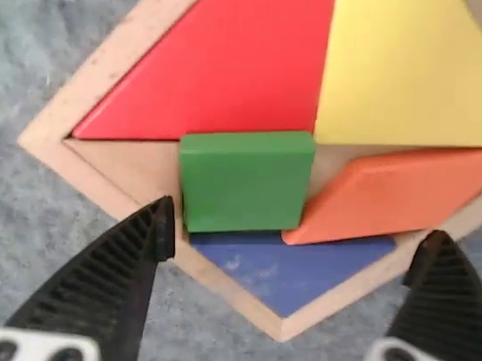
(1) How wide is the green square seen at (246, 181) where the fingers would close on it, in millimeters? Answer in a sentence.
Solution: To fit around the green square seen at (246, 181), the fingers should spread 39 millimeters.
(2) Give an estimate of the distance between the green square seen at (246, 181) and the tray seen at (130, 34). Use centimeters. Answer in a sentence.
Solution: A string stretched from the green square seen at (246, 181) to the tray seen at (130, 34) would measure 5.4 centimeters.
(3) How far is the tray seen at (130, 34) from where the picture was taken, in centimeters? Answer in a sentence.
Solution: In camera coordinates, the tray seen at (130, 34) has a depth of 10.9 centimeters.
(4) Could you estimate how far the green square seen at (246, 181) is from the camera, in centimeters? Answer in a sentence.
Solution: From the lens, the green square seen at (246, 181) is about 12.1 centimeters away.
